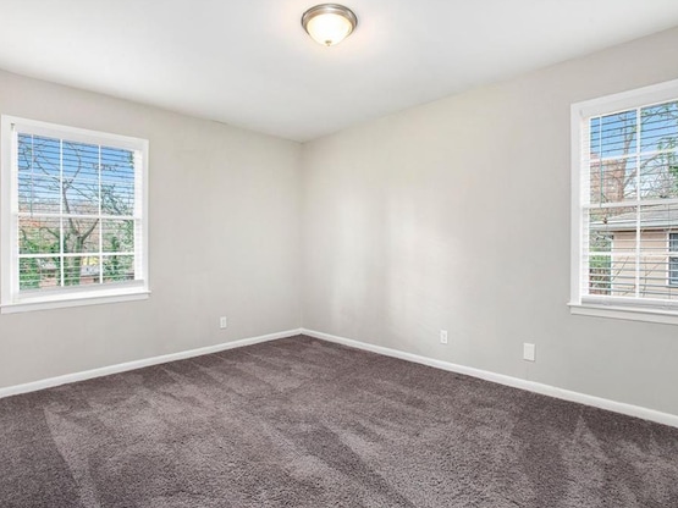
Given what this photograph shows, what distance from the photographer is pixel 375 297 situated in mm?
4470

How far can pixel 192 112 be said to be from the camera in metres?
4.16

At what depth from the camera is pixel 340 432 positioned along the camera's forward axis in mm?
2576

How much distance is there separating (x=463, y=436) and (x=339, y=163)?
3.35 m

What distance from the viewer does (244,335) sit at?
188 inches

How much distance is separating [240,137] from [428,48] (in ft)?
8.55

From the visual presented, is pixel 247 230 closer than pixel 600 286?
No

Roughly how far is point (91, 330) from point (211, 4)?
2.90 metres

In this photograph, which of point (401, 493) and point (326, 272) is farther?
point (326, 272)

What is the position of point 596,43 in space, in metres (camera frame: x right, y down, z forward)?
(1.80, -1.47, 2.79)

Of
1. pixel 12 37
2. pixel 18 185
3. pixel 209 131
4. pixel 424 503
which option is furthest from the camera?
pixel 209 131

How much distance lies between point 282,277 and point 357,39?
3165 millimetres

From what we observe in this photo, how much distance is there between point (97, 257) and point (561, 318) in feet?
13.2

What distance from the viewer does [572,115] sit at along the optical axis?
303cm

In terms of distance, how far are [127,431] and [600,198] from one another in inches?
145

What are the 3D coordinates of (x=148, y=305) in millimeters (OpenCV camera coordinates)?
(-1889, 515, 3973)

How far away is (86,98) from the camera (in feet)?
11.7

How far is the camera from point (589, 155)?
3017mm

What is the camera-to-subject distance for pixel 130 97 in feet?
12.2

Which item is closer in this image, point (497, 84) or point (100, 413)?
point (100, 413)

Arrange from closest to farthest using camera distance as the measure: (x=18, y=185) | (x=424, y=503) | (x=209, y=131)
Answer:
(x=424, y=503)
(x=18, y=185)
(x=209, y=131)

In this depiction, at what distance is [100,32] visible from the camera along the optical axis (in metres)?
2.61

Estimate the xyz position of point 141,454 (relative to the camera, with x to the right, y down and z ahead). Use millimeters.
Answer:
(-1144, 1161, 2320)
